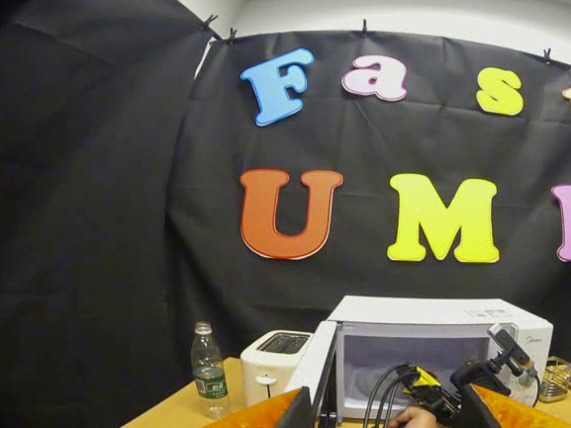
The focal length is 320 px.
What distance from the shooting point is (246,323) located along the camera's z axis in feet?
2.872

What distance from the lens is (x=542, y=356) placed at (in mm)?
335

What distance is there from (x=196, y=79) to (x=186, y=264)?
2.425 ft

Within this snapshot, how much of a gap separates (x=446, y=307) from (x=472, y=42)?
114.3 cm

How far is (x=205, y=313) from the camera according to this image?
91.9cm

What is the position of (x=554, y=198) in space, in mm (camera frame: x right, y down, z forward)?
(809, -87, 714)

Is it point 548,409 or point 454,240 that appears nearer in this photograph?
point 548,409

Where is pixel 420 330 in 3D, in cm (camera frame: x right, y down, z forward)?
(19.9, 20.5, 42.2)

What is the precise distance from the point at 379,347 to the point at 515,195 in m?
0.682

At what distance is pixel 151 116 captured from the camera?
2.948ft

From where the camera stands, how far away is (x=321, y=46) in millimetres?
1034

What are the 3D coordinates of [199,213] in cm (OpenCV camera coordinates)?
(-26.9, -1.0, 95.8)

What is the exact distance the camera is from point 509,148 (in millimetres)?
805

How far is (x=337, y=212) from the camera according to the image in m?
0.894

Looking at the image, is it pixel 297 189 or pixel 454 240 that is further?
pixel 297 189

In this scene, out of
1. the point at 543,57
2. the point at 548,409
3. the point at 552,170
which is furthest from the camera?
the point at 543,57

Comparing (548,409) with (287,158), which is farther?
(287,158)

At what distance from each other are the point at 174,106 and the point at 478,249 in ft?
3.561

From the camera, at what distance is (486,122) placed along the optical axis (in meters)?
0.846

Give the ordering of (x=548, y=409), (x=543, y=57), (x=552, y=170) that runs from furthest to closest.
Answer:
(x=543, y=57)
(x=552, y=170)
(x=548, y=409)

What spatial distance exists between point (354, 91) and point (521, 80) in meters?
0.636

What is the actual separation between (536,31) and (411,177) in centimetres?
112.9

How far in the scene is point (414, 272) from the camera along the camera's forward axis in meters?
0.800
